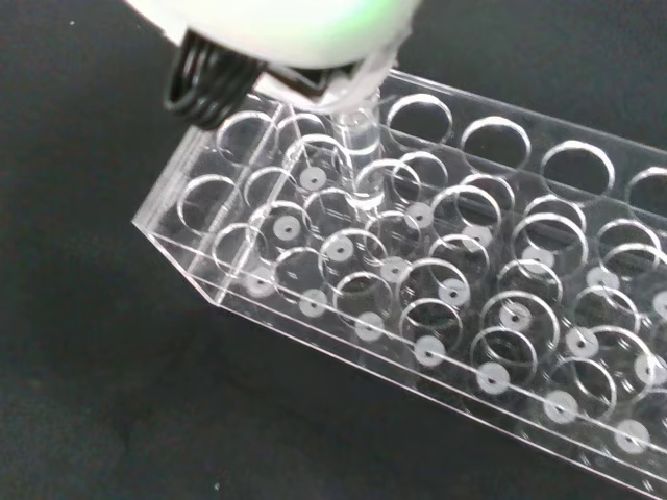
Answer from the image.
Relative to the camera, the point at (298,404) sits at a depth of 23.4 cm.
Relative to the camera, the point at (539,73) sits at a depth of 27.8 cm.
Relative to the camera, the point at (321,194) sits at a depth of 26.4 cm.
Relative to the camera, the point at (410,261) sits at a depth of 24.8 cm.
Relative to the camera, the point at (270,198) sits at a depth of 26.2 cm.
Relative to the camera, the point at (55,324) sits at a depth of 25.9 cm.
